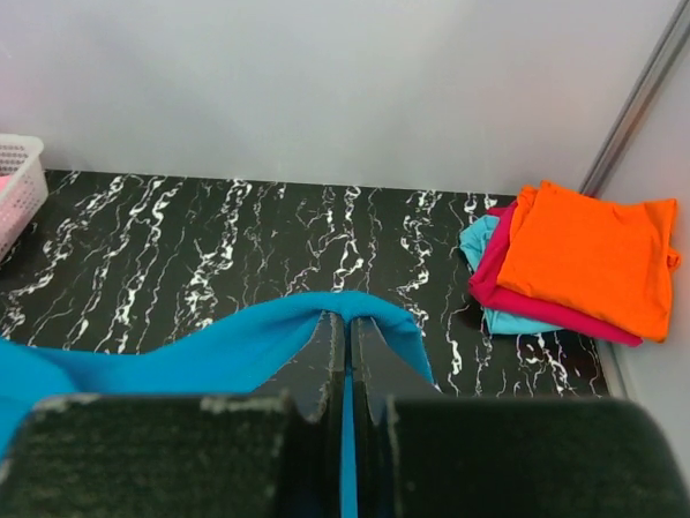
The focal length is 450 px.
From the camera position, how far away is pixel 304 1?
23.72 inches

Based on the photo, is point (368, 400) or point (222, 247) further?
point (222, 247)

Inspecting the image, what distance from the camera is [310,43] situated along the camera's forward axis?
648 millimetres

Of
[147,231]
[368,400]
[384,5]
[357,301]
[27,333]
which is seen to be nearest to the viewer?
[368,400]

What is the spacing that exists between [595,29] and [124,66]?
688 mm

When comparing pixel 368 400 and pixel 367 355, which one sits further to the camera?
pixel 367 355

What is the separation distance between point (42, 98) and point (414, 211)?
2.174ft

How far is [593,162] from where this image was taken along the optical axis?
30.23 inches

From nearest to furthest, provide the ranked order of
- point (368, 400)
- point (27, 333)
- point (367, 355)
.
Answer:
point (368, 400), point (367, 355), point (27, 333)

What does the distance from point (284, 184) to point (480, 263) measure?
39.8 centimetres

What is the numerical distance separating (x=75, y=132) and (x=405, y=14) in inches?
24.04

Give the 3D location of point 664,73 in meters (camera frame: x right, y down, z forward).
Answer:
(0.441, -0.257, 0.609)

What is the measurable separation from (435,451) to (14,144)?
0.980 m

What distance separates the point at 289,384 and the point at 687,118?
69.4 centimetres

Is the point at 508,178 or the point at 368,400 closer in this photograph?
the point at 368,400

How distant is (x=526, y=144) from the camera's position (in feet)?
2.474

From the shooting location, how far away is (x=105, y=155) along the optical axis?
0.849 metres

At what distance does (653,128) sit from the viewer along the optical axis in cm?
63.6

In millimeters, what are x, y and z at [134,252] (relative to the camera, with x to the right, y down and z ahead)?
(-353, -12, 760)

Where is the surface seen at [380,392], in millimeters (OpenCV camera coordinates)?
(6, 24, 80)

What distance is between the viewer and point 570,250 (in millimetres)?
638

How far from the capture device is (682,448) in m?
0.531

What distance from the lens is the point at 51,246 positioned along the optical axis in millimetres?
768
